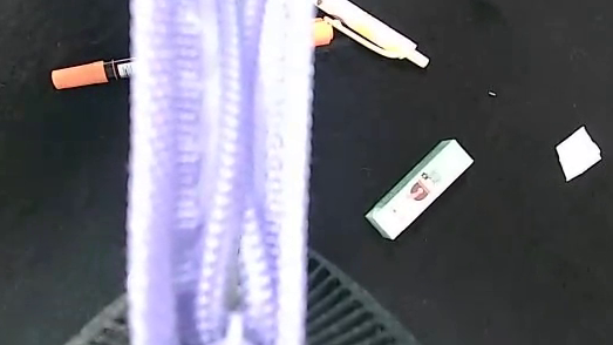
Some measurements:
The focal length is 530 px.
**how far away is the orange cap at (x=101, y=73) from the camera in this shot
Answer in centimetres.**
27.2 centimetres

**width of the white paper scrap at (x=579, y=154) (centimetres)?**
2.4 centimetres

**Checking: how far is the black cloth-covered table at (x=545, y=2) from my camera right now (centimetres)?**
29.6 centimetres

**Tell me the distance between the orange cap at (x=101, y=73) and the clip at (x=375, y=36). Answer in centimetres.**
14.3 centimetres

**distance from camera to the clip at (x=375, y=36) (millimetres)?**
279 millimetres

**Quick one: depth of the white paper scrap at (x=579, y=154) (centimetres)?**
29.7 centimetres

